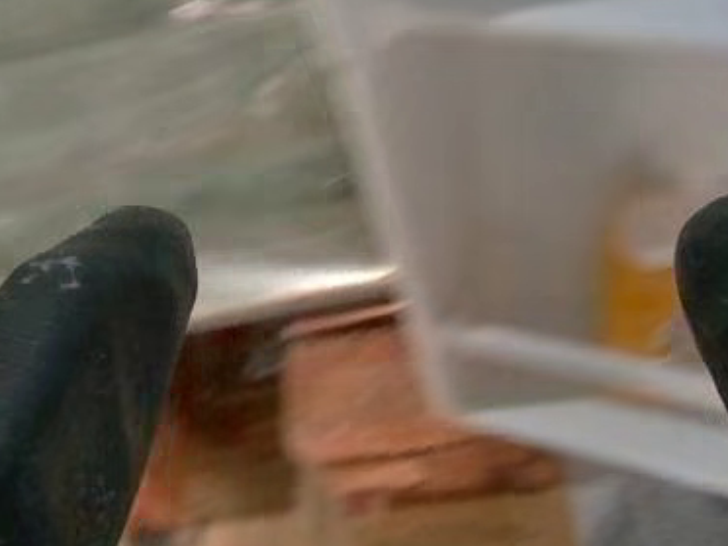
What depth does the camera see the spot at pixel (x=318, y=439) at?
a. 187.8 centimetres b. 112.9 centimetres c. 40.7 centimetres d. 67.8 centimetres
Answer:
d
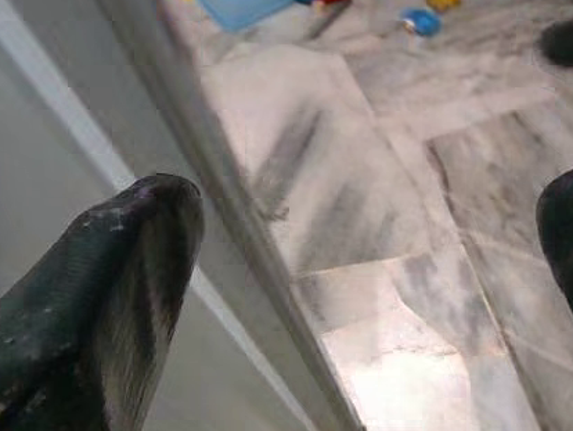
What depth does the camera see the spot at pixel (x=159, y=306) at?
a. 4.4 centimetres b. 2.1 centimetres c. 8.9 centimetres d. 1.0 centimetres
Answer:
c
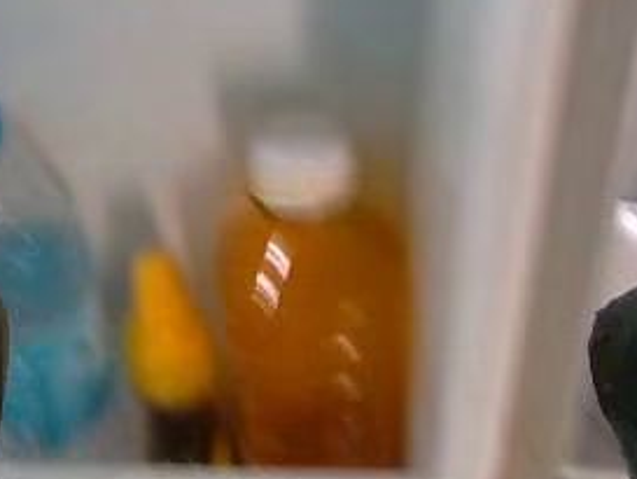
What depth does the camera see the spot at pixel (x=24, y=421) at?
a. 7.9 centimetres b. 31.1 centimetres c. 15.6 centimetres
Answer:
b
